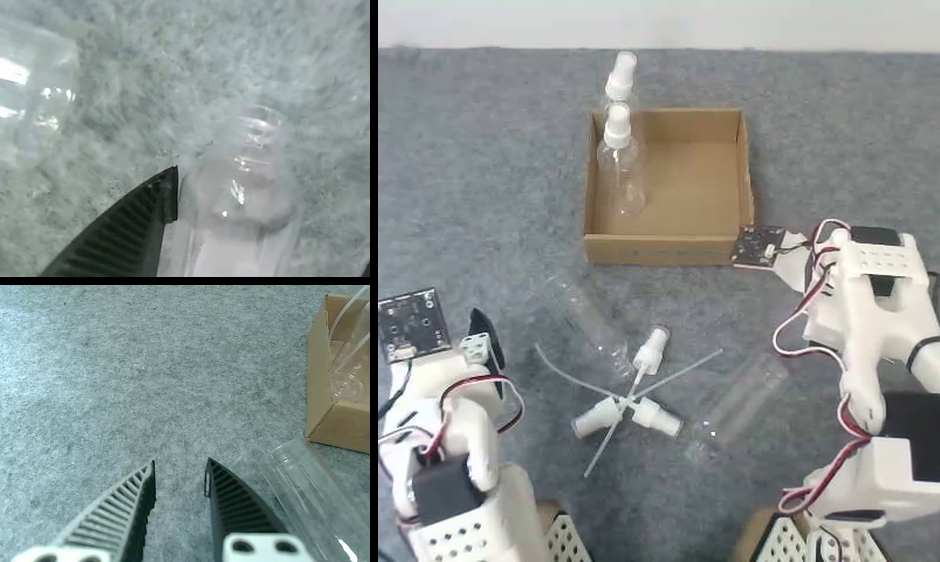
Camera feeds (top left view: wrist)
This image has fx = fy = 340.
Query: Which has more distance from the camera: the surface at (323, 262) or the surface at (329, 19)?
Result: the surface at (323, 262)
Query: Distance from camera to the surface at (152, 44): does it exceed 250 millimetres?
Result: no
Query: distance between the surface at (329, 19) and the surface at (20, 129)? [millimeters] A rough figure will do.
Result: about 119 millimetres
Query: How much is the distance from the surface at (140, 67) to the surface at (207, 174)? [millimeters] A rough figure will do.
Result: about 46 millimetres
